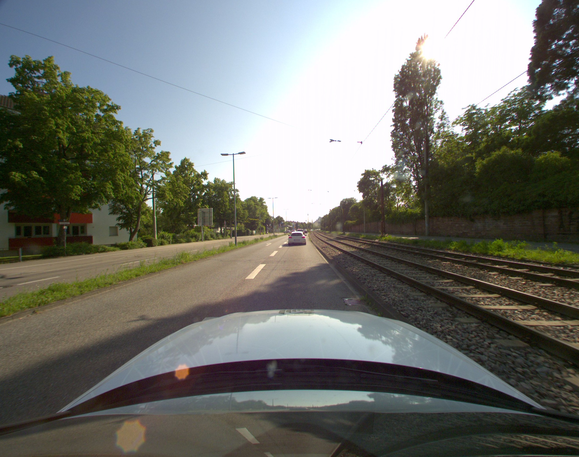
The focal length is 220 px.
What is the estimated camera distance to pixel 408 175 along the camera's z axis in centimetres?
2602

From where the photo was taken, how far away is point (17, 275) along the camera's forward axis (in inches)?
387

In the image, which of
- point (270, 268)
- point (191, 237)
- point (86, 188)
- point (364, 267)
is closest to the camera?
point (364, 267)

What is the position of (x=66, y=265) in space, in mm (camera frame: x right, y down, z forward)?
(-13074, 2190, 12464)

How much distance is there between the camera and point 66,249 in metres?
16.7

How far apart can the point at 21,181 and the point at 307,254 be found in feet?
58.8

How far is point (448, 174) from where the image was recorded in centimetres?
2111

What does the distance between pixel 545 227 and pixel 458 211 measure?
6693 millimetres

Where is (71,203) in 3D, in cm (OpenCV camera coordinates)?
(-1794, -190, 1749)

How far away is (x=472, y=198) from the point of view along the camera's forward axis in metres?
18.1

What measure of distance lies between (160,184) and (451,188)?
96.2 ft

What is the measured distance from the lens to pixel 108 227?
2727cm

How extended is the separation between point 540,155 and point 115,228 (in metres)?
43.4

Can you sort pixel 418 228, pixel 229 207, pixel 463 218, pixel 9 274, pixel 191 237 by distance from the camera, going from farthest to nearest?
1. pixel 229 207
2. pixel 191 237
3. pixel 418 228
4. pixel 463 218
5. pixel 9 274

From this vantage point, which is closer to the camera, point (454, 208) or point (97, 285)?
point (97, 285)

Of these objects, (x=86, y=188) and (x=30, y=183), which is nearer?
(x=30, y=183)

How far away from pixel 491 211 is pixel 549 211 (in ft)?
11.3

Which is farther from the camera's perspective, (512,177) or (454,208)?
(454,208)

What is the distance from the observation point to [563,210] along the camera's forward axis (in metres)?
11.8

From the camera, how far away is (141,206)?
2529 cm

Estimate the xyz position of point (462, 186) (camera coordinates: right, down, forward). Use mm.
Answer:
(14725, -3523, 18844)

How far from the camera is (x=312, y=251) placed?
49.8 ft

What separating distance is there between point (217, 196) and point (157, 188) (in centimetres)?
3008
